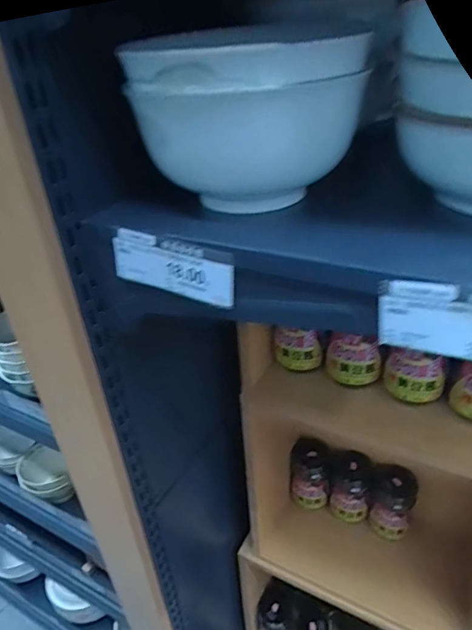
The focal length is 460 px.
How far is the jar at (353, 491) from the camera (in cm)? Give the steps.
Edge pixels: (354, 450), (347, 522)
Real size ≈ 12.9 cm
Size in the image = sqrt((354 - 347)^2 + (522 - 450)^2) = 72 px
Depth = focal length * real size / size in the image = 460 * 12.9 / 72 = 82.4 cm
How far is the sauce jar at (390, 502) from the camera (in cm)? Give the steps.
Edge pixels: (397, 465), (390, 540)
Real size ≈ 12.9 cm
Size in the image = sqrt((397 - 390)^2 + (540 - 465)^2) = 75 px
Depth = focal length * real size / size in the image = 460 * 12.9 / 75 = 79.1 cm
